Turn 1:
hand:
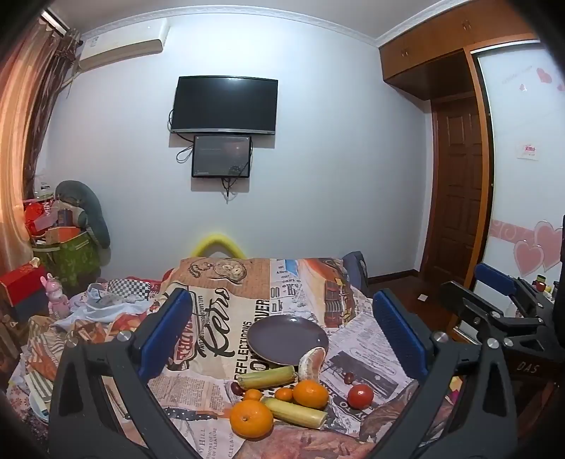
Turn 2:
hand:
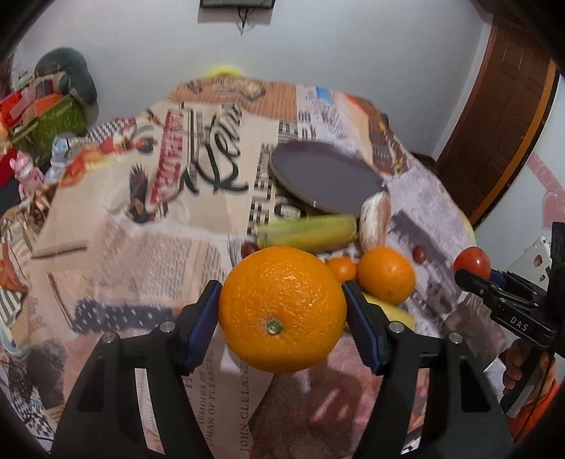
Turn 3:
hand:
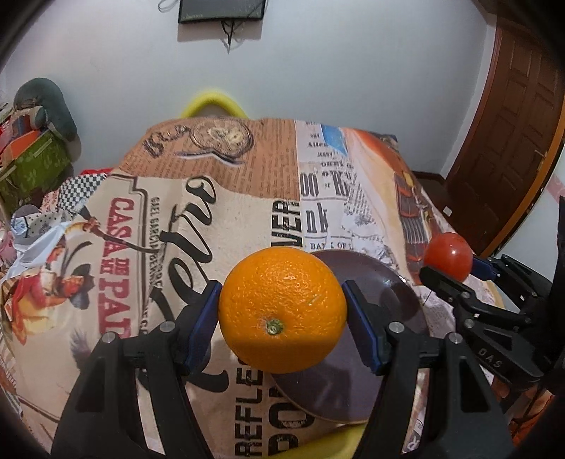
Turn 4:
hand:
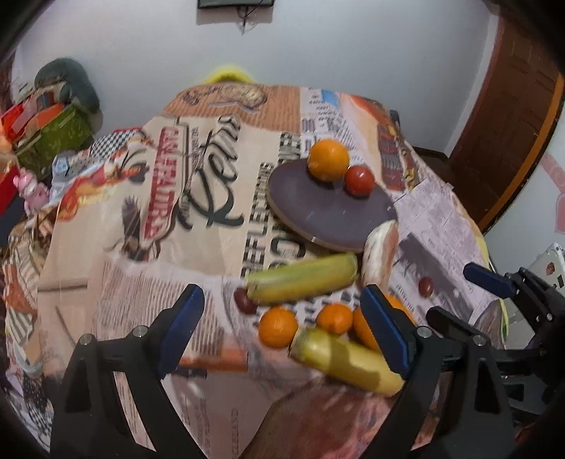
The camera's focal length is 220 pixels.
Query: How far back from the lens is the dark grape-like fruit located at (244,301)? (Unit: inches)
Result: approximately 7.5 inches
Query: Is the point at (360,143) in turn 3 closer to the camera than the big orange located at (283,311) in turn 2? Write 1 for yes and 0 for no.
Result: 0
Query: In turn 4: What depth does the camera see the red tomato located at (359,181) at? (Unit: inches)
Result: approximately 12.0 inches
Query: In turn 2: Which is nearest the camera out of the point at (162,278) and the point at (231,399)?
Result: the point at (231,399)
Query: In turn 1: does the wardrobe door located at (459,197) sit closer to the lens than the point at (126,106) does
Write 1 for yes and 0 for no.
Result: 0
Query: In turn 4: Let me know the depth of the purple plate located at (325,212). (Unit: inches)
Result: approximately 11.5 inches
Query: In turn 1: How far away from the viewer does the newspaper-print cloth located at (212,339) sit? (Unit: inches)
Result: approximately 17.6 inches
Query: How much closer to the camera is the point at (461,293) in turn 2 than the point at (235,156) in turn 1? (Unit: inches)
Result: 44.4 inches
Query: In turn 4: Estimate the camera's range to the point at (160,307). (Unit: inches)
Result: approximately 6.8 inches
